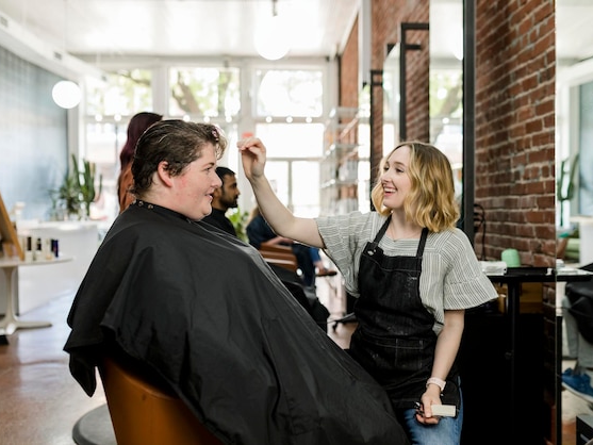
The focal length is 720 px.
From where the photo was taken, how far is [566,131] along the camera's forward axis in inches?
101

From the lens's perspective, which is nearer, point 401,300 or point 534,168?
point 401,300

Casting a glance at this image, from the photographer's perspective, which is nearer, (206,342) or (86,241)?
(206,342)

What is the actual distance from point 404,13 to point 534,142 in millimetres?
3381

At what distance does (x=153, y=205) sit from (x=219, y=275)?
0.24 m

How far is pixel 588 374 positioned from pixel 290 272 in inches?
58.6

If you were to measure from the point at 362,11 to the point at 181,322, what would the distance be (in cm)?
745

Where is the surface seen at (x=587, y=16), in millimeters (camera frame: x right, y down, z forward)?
(942, -667, 2314)

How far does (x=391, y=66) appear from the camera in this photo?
19.2 ft

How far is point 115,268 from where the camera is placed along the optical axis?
4.93ft

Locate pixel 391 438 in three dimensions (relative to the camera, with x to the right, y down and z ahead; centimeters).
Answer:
(21, 48, 161)

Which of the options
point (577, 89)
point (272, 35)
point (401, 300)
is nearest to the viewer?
point (401, 300)

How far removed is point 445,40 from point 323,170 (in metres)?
7.25

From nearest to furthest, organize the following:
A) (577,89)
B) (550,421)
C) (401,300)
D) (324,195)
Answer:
(401,300) → (577,89) → (550,421) → (324,195)

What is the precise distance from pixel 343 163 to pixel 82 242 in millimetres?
3585

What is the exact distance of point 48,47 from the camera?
29.9 ft

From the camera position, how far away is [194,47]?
11.9 metres

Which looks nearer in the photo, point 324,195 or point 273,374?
point 273,374

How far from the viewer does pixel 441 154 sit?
1941 mm

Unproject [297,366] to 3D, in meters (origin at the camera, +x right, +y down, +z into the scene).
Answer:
(0.00, 0.31, 1.56)

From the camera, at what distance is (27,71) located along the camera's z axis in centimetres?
1065

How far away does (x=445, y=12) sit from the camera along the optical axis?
408cm

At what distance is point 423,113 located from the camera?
5.22 metres
